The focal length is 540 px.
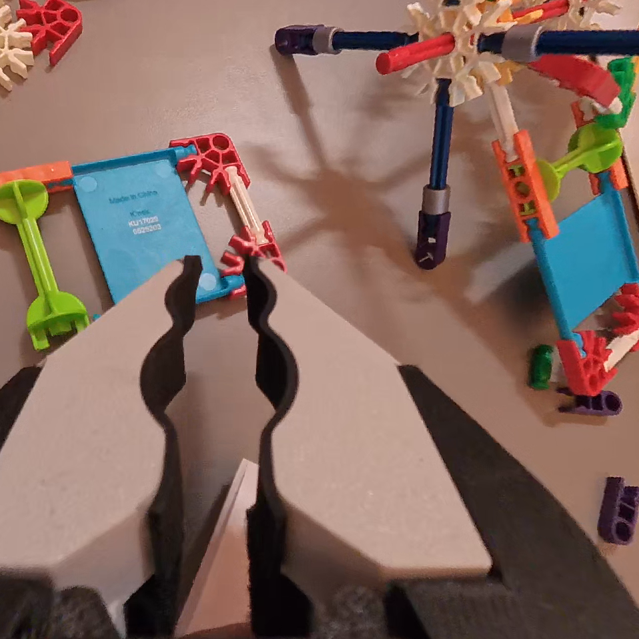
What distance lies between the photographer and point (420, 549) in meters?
0.07

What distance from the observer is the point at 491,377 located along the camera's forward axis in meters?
0.22

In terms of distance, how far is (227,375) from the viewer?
184mm

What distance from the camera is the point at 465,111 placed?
10.02 inches

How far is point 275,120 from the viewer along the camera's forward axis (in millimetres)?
217

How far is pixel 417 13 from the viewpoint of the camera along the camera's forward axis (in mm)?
182

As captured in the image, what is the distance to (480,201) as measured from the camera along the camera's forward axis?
0.802 feet
